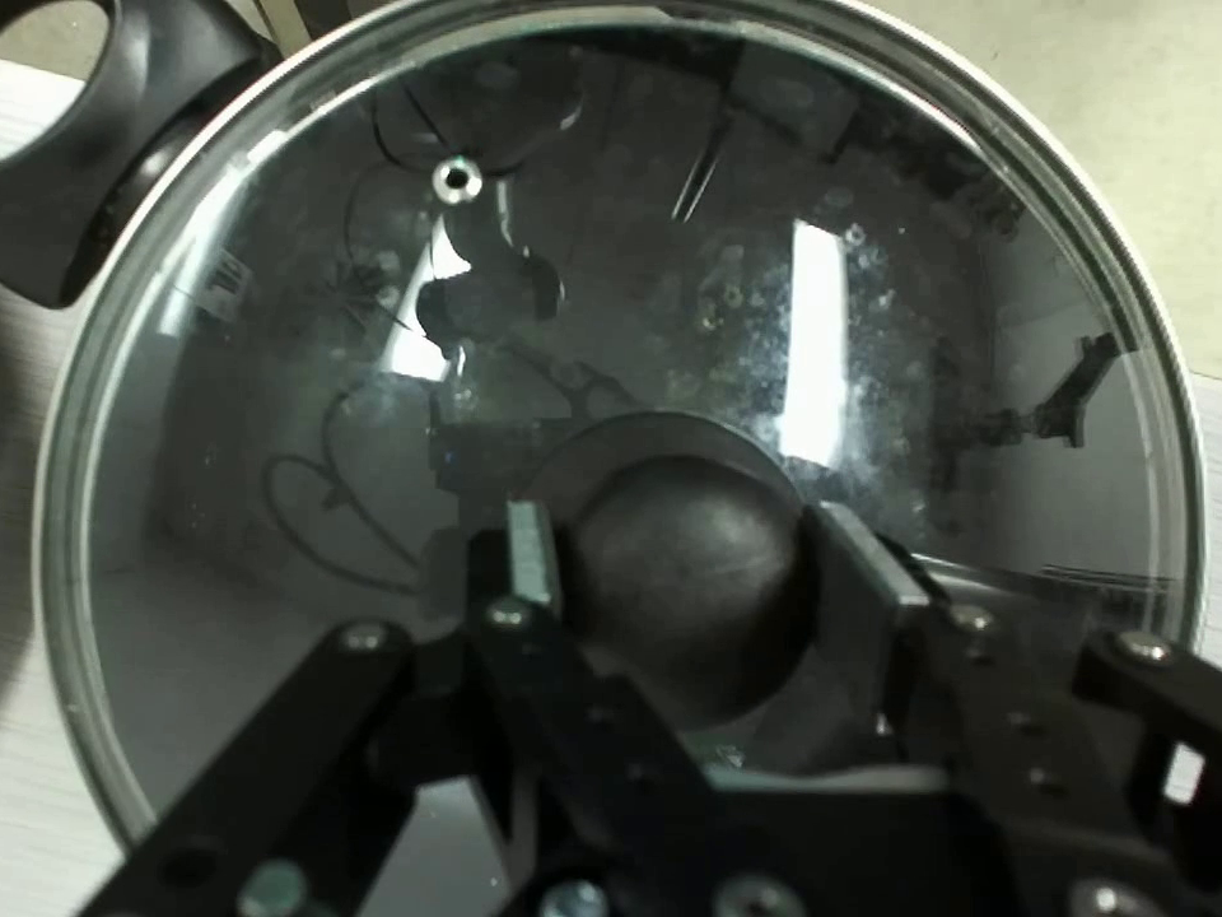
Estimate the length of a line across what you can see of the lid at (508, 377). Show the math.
Real span ≈ 25.0 cm
Opposite edges: (46, 460), (1137, 266)
Span in pixels = √((1137 - 46)² + (460 - 266)²) = 1108 px
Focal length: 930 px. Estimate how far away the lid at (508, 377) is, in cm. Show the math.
Depth = focal length × real span / span in pixels = 930 × 25.0 / 1108 = 21.0 cm
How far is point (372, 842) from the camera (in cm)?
11.3
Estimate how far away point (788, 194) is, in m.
0.211
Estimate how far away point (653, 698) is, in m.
0.154
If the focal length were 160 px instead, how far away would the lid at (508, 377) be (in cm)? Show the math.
Depth = focal length × real span / span in pixels = 160 × 25.0 / 1108 = 3.6 cm
